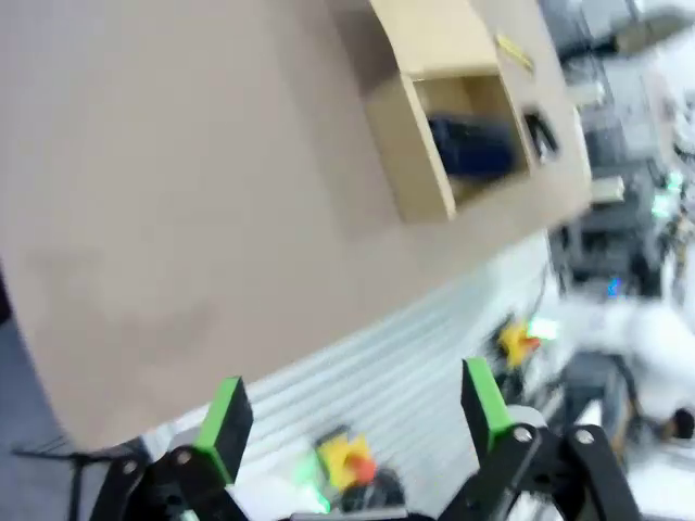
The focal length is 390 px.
Camera-to-point <301, 98> range?
Answer: 0.458 meters
Which is further into the scene, point <623, 181> or point <543, 450>?
Answer: point <623, 181>
Which one is farther, camera-wise: point <422, 137> or point <167, 383>?
Answer: point <422, 137>
Where along the depth axis is point <566, 127>, counting from the camera?
Answer: 0.858 meters
Is point <497, 261> less than 0.5 meters away from where the picture was taken? (yes/no)
Answer: no
How distant is point <623, 181> from point <566, 127>?
Answer: 1.726 meters
